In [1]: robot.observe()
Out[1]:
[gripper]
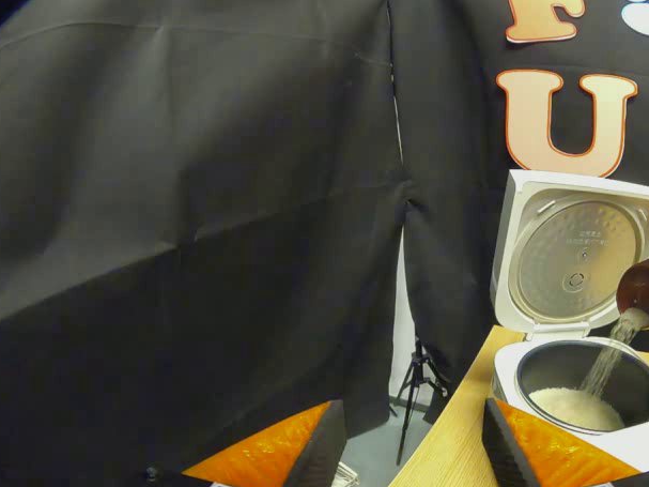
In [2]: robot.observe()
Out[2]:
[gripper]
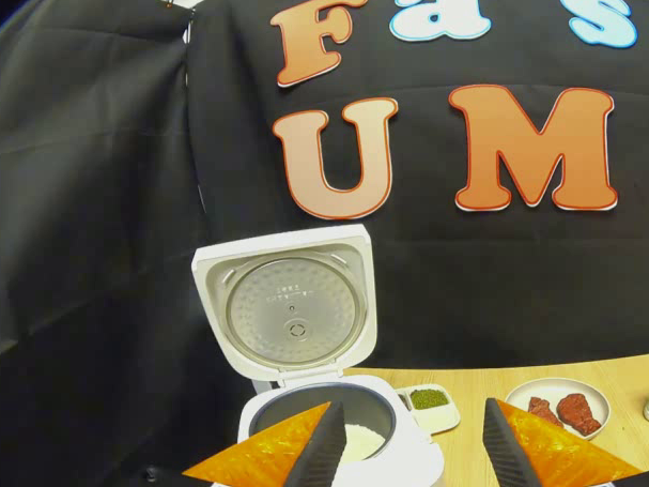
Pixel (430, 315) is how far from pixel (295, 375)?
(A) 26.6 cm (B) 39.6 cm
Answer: B
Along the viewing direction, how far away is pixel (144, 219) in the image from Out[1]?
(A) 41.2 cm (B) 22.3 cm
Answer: A
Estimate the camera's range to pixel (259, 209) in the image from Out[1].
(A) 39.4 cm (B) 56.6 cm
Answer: B
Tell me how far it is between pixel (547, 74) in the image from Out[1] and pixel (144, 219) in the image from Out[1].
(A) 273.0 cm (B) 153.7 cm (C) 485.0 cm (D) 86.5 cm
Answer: D
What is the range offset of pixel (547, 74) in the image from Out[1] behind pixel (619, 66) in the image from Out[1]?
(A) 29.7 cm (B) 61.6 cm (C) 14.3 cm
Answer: C
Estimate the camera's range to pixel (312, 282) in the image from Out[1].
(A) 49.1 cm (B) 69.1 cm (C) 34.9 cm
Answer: B
